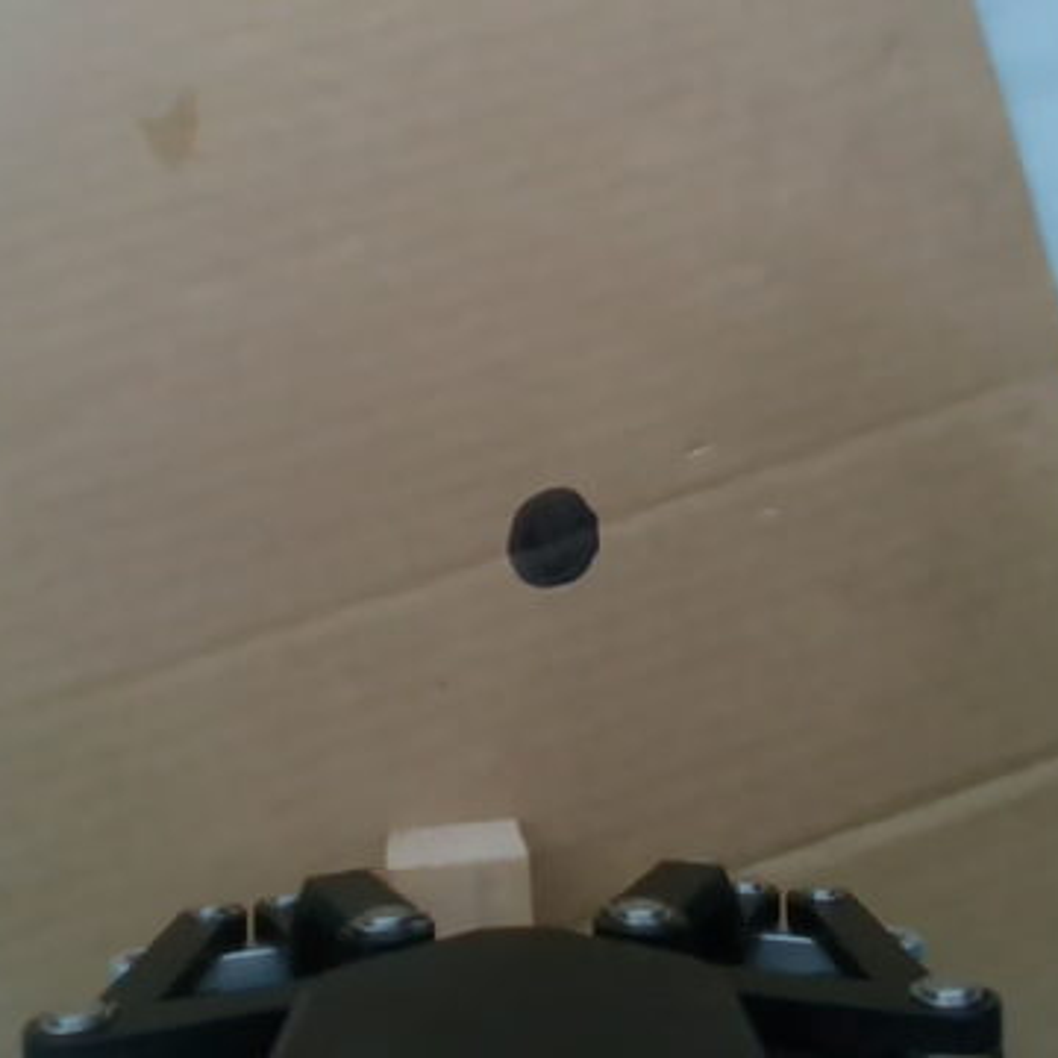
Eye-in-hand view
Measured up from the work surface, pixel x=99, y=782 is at 0mm.
